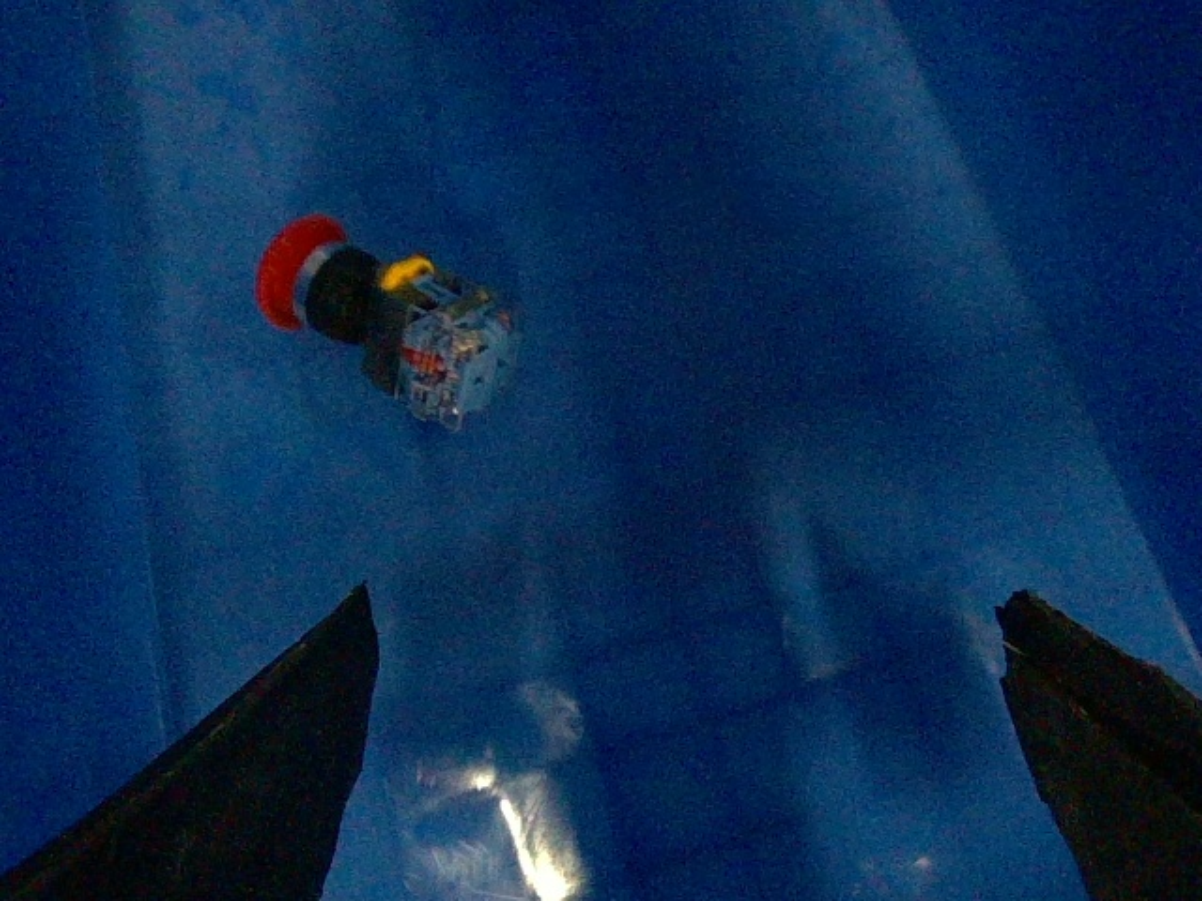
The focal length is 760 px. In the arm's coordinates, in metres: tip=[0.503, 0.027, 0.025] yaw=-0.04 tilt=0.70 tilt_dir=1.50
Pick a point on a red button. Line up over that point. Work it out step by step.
Red button: pixel (385, 323)
Going straight down, the gripper lands at: (646, 616)
Gap right in the picture ~ -0.065 m
Gap up in the picture ~ 0.076 m
Picture right, in the arm's axes = (cos(yaw), sin(yaw)) = (cos(-0.04), sin(-0.04)) = (0.999, -0.040)
Picture up, in the arm's axes = (-sin(yaw), cos(yaw)) = (0.040, 0.999)
Move = gap right * picture right + gap up * picture up = -0.065 * (0.999, -0.040) + 0.076 * (0.040, 0.999) = (-0.062, 0.079) m
New position = tip + move = (0.503, 0.027) + (-0.062, 0.079) = (0.441, 0.106) m
Length of the move = sqrt((-0.062)**2 + 0.079**2) = 0.100 m
Lined up before the move (within 0.02 m)? 0.100 >= 0.02, so no
